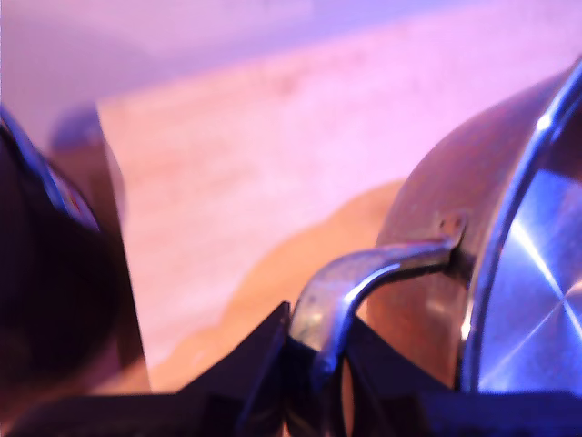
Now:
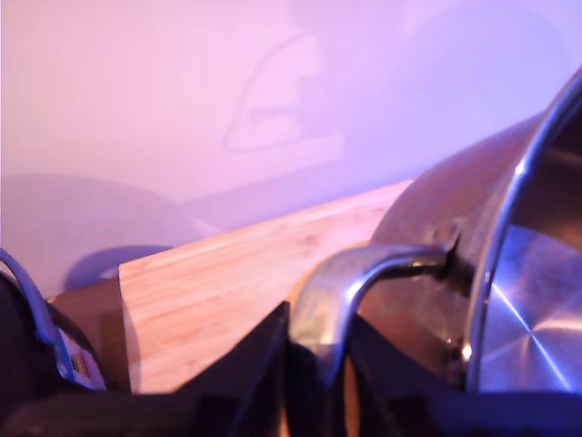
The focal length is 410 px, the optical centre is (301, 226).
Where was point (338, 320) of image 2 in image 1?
moved
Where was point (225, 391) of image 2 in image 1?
on the gripper
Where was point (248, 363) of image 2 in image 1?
on the gripper
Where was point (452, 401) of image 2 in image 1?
on the gripper
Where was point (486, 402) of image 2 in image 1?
on the gripper
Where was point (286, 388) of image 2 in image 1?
on the gripper
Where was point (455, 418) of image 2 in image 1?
on the gripper
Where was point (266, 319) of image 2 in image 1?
on the gripper
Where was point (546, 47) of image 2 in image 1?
out of view
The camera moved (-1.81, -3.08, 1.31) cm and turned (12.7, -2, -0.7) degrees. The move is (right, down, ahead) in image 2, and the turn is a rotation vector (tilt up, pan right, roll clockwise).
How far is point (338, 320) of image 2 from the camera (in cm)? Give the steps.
In image 1: it moved, so can't triangulate
Depth ≈ 9.7 cm
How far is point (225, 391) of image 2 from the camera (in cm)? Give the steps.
In image 1: it moves with the camera, so can't triangulate
Depth ≈ 7.9 cm
